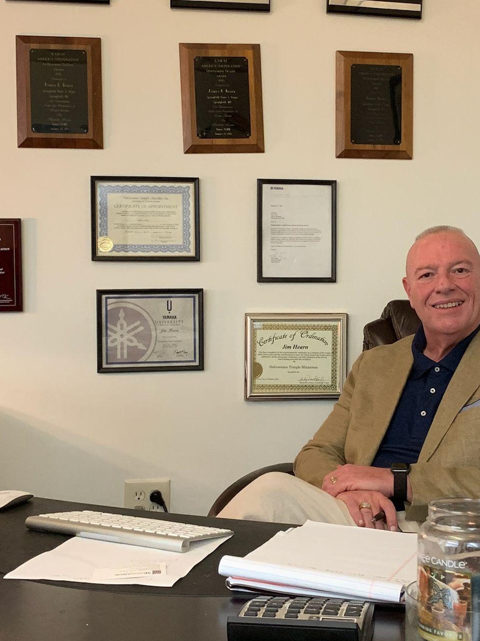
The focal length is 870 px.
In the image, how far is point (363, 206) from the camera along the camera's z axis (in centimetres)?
301

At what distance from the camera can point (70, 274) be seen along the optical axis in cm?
292

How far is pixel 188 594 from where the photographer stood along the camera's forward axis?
3.86 feet

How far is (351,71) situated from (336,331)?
89 centimetres

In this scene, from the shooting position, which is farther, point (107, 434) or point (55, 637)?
point (107, 434)

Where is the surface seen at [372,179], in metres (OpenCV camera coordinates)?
(0.46, -0.49, 3.00)

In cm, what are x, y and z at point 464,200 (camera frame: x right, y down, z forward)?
(79, -42, 304)

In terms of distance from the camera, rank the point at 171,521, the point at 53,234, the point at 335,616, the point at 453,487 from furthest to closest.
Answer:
1. the point at 53,234
2. the point at 453,487
3. the point at 171,521
4. the point at 335,616

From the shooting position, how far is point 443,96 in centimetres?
302

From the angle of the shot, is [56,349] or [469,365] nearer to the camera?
[469,365]

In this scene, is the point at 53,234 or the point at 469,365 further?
the point at 53,234

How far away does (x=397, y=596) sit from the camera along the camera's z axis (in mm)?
1103

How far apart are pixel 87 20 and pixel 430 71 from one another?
1.18m

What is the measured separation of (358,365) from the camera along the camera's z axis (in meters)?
2.57

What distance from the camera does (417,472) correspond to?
6.87 ft

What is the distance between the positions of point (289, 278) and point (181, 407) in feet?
1.87

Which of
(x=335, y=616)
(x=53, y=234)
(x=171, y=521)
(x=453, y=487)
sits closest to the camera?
(x=335, y=616)

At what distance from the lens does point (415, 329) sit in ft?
8.72

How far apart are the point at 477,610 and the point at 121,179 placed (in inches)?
88.9

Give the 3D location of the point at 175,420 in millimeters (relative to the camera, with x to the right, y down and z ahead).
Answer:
(-217, 336, 2966)

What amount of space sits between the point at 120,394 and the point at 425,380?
1.06m

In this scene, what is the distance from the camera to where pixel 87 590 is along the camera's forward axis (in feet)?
3.95

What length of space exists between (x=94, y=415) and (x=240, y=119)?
111 centimetres
